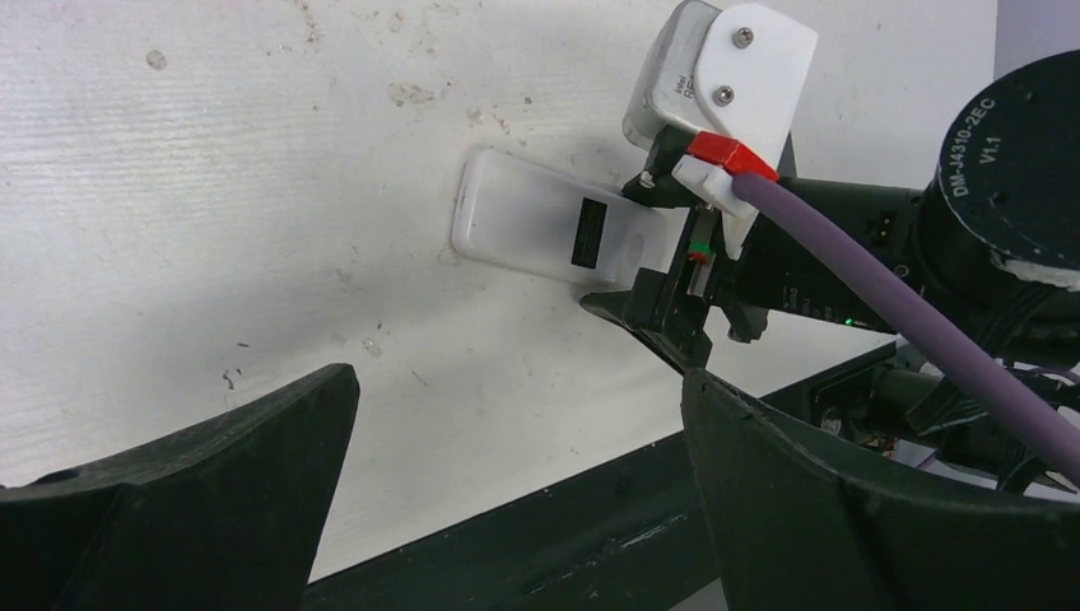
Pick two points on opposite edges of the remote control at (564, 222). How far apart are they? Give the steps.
Real size ~ 5.5 cm
Edges: (549, 278), (577, 180)
Apparent size = sqrt((577 - 549)**2 + (278 - 180)**2) = 102 px
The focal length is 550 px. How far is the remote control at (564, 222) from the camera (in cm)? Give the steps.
Distance from the camera = focal length * real size / apparent size = 550 * 5.5 / 102 = 29.7 cm
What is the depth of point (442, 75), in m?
0.270
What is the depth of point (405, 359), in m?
0.279
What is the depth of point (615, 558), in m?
0.368
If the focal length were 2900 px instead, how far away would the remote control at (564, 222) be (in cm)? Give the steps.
Distance from the camera = focal length * real size / apparent size = 2900 * 5.5 / 102 = 156.4 cm
